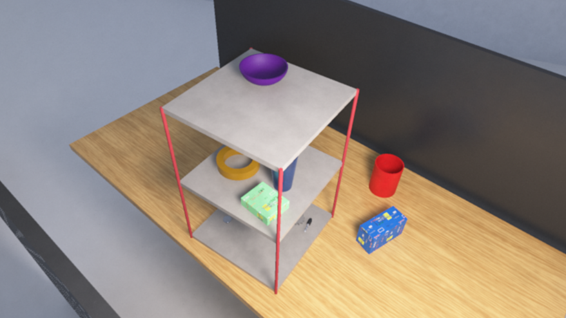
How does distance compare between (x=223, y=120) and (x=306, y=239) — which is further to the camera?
(x=306, y=239)

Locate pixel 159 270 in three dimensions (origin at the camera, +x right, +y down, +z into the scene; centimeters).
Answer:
(-60.9, 55.1, 193.2)

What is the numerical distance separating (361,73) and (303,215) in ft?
1.70

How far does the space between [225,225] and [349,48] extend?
0.70 metres

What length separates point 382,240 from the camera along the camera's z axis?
111.6cm

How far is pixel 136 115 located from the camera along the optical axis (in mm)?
1535

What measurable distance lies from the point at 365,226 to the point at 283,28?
31.04 inches

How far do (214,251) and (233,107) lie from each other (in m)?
0.48

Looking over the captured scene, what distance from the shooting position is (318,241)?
3.780 ft

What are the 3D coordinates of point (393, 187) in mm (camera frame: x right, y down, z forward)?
(351, 89, 1244)

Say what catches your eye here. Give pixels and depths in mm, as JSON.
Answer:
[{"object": "box", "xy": [381, 229], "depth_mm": 1095}, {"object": "mug", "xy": [384, 180], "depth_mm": 1222}]

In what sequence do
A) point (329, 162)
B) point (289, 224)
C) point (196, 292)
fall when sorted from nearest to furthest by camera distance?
1. point (289, 224)
2. point (329, 162)
3. point (196, 292)

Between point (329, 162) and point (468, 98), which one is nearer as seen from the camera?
point (329, 162)

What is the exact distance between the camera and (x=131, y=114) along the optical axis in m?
1.54

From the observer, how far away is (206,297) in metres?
1.84

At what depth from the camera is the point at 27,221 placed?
49.5 centimetres

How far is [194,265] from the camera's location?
6.424 ft

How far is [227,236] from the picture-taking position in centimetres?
113.8
